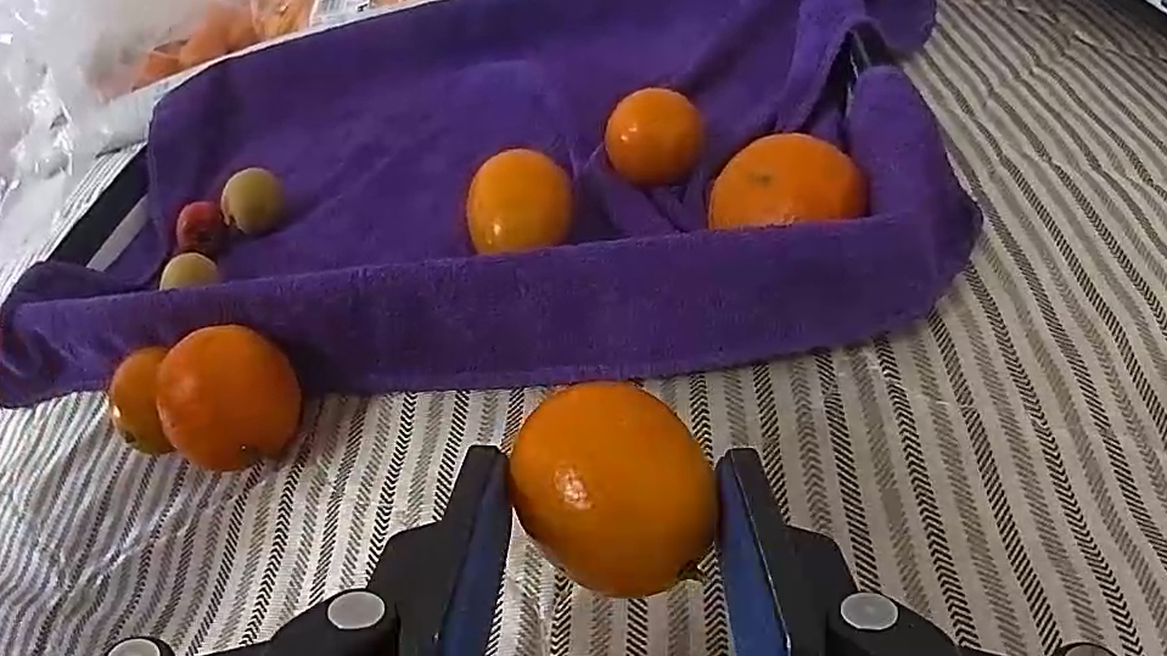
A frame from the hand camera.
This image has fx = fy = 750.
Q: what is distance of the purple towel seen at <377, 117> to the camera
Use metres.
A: Around 0.335 metres.
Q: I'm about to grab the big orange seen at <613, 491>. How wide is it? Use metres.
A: Around 0.035 metres.
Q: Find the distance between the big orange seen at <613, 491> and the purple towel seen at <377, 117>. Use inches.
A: Around 10.8 inches.
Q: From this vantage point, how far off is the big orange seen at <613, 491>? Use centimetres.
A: Around 10.6 centimetres.
